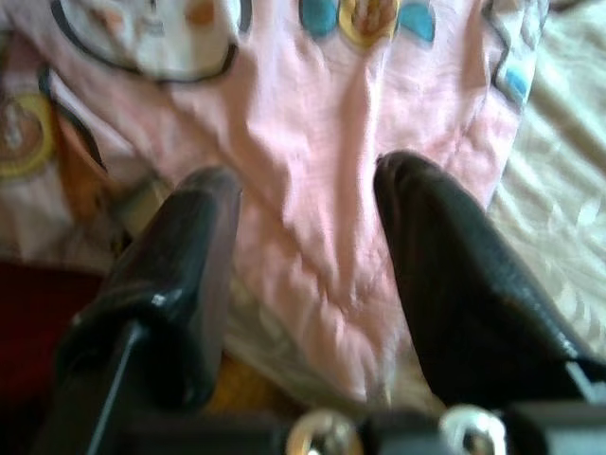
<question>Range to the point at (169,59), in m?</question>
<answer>0.315 metres.</answer>
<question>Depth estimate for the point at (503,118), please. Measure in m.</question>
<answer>0.336 metres.</answer>
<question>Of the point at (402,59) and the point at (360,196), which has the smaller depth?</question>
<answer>The point at (360,196).</answer>
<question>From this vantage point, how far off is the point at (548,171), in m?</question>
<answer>0.328 metres.</answer>
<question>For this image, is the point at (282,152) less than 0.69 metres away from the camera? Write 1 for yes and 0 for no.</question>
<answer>1</answer>
